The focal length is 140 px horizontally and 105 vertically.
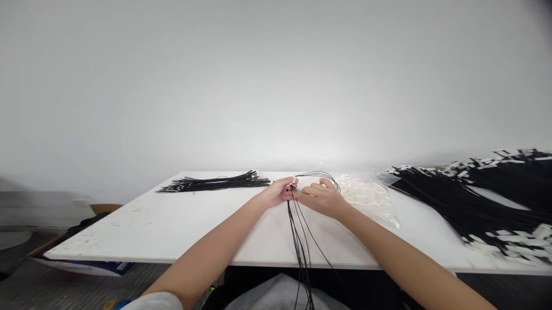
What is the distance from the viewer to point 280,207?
1.388 feet

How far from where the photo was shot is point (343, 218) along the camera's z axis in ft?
0.92

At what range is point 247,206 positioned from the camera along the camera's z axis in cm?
32.6

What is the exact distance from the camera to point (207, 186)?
0.53 metres

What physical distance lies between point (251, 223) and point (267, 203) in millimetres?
65

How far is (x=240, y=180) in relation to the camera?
54.9 centimetres

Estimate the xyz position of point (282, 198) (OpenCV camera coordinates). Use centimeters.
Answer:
(1.7, 15.4, 36.8)

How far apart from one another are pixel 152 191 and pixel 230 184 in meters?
0.28

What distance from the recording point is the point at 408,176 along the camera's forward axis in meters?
0.47

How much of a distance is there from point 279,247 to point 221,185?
1.094 ft

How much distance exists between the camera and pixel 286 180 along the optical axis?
371 millimetres

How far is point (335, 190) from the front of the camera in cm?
31.4

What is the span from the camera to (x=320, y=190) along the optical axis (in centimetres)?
30.9

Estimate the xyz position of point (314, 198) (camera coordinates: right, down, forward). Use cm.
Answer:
(8.3, 12.4, 29.5)

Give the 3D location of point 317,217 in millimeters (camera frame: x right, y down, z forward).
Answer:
(109, 216, 357)

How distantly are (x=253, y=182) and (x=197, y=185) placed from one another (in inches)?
8.09
